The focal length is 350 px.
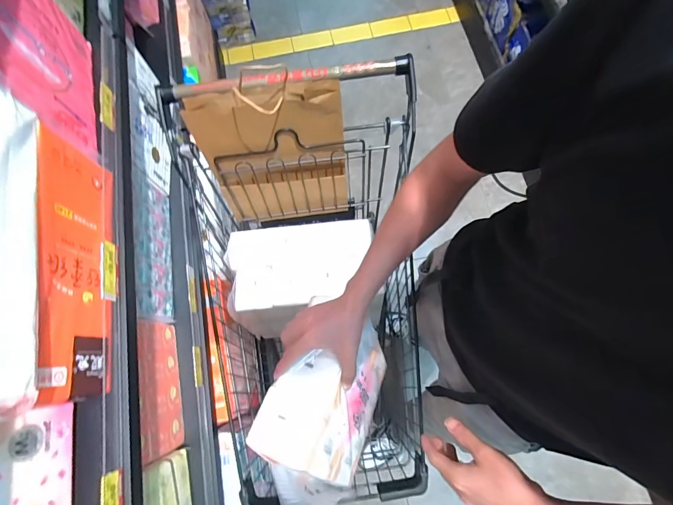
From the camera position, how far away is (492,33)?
150.4 centimetres

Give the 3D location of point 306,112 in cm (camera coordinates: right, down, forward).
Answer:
(-5.0, -23.0, 58.1)

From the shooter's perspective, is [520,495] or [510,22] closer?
[520,495]

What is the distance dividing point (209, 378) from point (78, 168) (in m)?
0.58

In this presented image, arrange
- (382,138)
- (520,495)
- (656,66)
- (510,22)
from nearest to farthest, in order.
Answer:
(656,66), (520,495), (382,138), (510,22)

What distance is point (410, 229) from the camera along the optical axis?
1.452 feet

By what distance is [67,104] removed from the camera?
602 millimetres

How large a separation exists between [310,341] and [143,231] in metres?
0.56

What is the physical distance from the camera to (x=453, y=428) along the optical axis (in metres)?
0.45

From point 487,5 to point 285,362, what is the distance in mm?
1758

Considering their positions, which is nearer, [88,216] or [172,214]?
[88,216]

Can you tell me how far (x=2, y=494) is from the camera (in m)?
0.42

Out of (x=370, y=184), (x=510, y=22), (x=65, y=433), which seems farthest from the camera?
(x=510, y=22)

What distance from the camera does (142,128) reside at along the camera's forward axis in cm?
88.5

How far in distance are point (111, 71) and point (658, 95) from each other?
0.87 meters

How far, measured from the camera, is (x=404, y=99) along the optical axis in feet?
4.92

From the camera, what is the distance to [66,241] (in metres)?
0.51

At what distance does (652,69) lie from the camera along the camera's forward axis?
177mm

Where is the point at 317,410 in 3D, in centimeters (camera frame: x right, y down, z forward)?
(-2.5, 20.6, 46.1)

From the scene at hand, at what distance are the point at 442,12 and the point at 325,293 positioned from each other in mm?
1731

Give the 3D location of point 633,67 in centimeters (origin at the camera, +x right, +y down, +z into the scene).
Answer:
(15.4, -9.6, 18.3)

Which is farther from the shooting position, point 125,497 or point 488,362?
point 125,497

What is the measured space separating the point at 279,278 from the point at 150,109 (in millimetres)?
598
